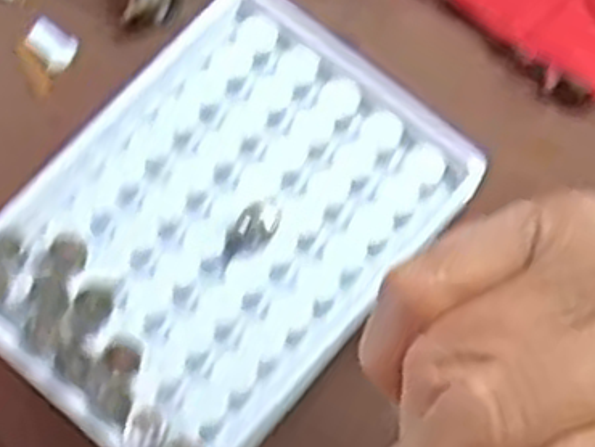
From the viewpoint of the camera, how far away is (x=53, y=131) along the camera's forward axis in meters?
0.356

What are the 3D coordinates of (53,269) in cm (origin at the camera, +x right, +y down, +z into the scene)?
(-6.8, 1.3, 31.4)

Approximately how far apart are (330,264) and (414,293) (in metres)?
0.103

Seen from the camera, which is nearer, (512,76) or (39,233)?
(39,233)

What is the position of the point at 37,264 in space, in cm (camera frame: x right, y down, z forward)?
(-7.3, 1.2, 31.6)

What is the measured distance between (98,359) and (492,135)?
14.3cm

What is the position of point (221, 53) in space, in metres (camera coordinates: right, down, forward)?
(-0.023, -0.051, 0.341)

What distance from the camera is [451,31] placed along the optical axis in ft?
1.214

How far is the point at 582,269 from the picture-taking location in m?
0.214

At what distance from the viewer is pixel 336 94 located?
33.9cm

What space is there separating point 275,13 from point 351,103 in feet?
0.121

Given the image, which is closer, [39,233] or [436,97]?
[39,233]

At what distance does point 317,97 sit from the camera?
33.9 cm

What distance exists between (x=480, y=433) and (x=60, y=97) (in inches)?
8.27

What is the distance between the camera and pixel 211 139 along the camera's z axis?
33.3 cm

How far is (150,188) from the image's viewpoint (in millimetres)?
327

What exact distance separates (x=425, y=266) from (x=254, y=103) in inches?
5.07

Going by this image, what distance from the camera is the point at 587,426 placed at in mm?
192

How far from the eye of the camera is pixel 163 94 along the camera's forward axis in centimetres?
33.6

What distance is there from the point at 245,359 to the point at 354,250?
44 mm

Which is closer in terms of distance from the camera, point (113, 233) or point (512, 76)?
point (113, 233)
